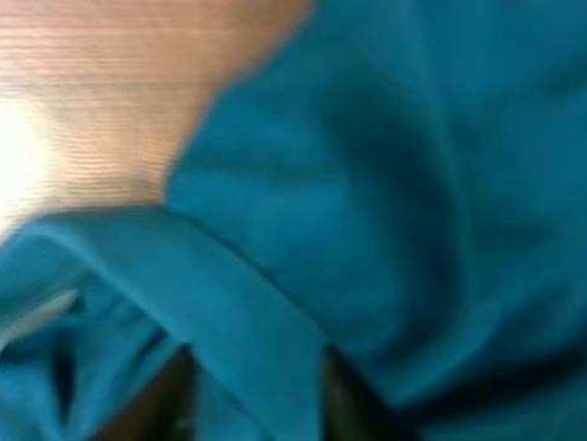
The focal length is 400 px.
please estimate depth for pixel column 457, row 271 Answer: I'd say 21.3 centimetres.
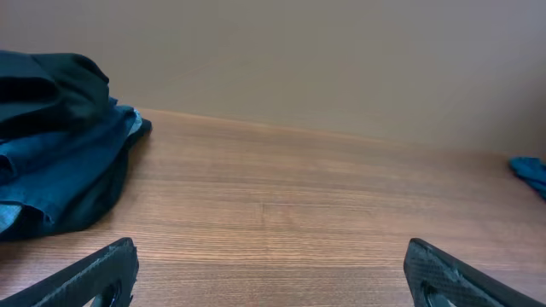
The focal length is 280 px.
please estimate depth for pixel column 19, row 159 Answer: I'd say 24.5 centimetres.
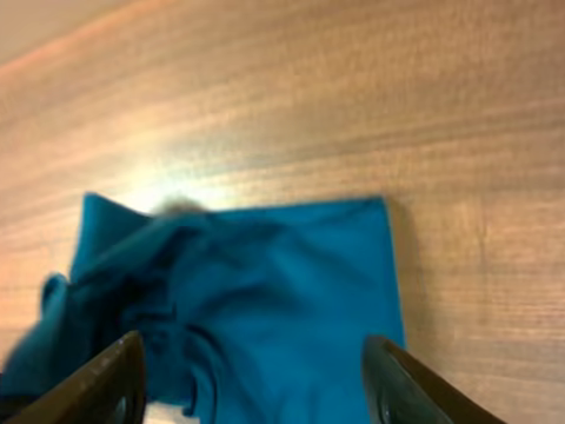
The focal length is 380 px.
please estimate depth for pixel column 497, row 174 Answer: I'd say 28.2 centimetres.
